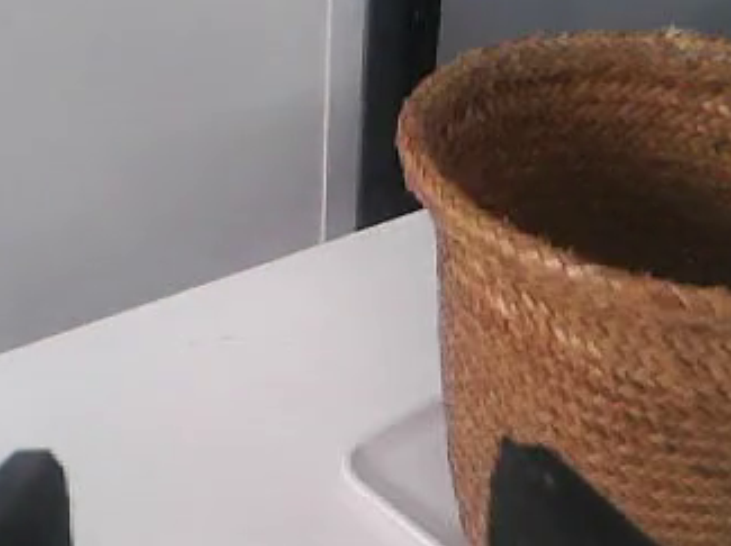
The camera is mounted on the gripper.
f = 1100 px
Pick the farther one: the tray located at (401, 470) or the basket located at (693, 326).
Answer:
tray
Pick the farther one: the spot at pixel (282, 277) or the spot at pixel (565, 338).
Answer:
spot at pixel (282, 277)
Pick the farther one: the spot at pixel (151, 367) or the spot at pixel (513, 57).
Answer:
spot at pixel (151, 367)
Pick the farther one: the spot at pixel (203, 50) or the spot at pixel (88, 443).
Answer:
spot at pixel (203, 50)
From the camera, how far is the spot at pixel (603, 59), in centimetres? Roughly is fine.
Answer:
62
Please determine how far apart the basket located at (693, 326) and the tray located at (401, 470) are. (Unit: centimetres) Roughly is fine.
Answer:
28
